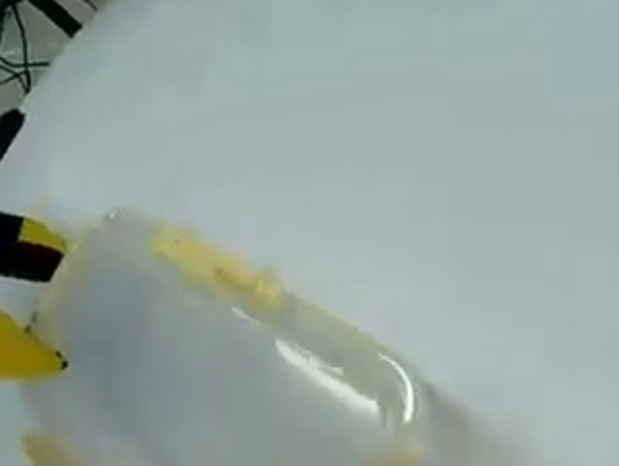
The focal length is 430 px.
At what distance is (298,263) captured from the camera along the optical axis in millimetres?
225

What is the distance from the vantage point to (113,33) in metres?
0.488

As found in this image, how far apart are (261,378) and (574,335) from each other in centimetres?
14.5

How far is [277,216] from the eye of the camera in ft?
0.800

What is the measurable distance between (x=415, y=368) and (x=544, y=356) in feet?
0.191

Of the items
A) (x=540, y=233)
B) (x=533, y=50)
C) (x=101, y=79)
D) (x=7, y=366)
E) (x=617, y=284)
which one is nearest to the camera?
(x=7, y=366)

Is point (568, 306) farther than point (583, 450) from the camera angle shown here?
Yes

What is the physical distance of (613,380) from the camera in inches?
5.63

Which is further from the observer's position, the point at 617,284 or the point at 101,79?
the point at 101,79

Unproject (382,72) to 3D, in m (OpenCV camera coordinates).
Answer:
(0.048, -0.105, 0.265)

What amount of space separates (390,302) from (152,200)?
0.186 meters

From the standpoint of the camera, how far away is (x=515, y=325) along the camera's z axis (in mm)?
171

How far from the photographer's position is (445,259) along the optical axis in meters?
0.197

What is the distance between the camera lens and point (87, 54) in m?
0.496

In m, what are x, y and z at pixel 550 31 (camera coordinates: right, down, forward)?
(0.159, -0.139, 0.234)

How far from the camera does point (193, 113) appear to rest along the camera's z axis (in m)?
0.321

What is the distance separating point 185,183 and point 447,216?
17.4cm

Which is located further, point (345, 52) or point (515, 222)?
point (345, 52)

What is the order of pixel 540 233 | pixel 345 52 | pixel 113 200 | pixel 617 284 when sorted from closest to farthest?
pixel 617 284 → pixel 540 233 → pixel 345 52 → pixel 113 200

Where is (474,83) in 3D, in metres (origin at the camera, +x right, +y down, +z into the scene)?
(0.099, -0.092, 0.236)

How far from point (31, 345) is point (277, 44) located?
0.278 metres

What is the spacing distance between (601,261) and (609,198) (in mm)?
35

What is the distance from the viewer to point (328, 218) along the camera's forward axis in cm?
23.1
